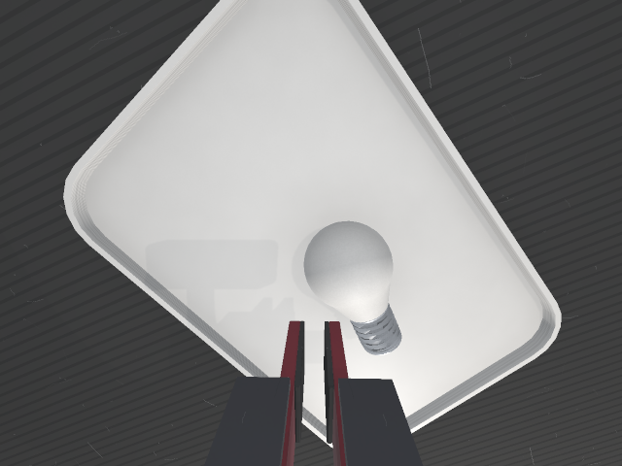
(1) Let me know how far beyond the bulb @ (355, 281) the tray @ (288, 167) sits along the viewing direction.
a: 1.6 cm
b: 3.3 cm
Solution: b: 3.3 cm
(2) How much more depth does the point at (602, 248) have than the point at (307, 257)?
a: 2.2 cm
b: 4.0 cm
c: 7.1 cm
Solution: b: 4.0 cm
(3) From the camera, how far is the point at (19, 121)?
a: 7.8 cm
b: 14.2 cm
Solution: b: 14.2 cm
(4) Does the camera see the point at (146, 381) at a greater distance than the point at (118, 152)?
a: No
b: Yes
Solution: b: Yes
